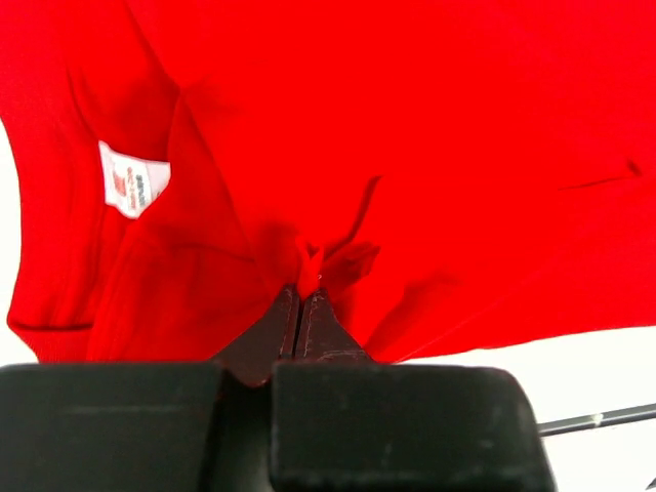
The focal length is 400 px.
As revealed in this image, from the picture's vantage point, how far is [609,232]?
0.697 ft

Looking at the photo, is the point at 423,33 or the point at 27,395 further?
the point at 423,33

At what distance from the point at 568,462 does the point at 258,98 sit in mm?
386

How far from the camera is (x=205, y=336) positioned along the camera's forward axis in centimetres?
18.9

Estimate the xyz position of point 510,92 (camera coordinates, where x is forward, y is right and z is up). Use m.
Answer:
(0.170, 0.081, 0.067)

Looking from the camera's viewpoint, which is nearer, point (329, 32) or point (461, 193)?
point (329, 32)

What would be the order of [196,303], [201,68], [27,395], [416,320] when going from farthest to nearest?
[416,320] > [196,303] > [201,68] > [27,395]

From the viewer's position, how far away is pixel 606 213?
0.670 feet

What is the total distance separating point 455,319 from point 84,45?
195mm

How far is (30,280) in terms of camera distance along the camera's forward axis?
0.530 ft

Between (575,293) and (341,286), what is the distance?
143 millimetres

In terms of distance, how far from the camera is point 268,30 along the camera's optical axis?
0.457 ft

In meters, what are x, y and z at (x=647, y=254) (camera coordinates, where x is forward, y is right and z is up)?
(0.228, 0.188, -0.003)

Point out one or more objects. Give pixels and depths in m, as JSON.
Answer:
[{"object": "white label", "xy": [131, 177], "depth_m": 0.146}]

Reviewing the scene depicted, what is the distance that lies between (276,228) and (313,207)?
0.018m

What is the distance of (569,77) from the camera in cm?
17.4

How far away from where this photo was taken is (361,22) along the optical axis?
0.477 feet

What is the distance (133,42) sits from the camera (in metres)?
0.133
